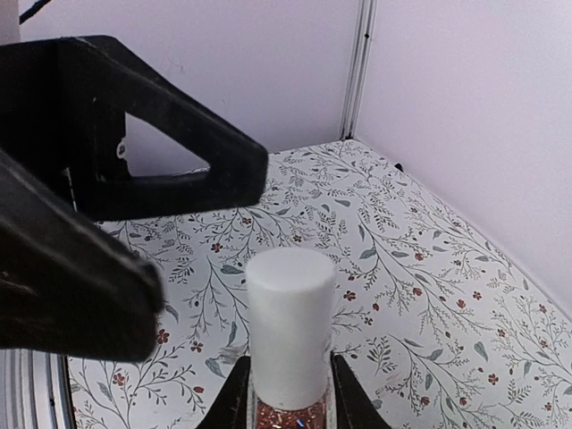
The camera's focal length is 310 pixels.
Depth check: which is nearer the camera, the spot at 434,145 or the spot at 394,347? the spot at 394,347
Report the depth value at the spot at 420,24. 0.523 metres
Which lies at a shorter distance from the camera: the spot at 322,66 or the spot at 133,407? the spot at 133,407
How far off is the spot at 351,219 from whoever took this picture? 0.525 metres
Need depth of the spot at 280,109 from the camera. 0.705 metres
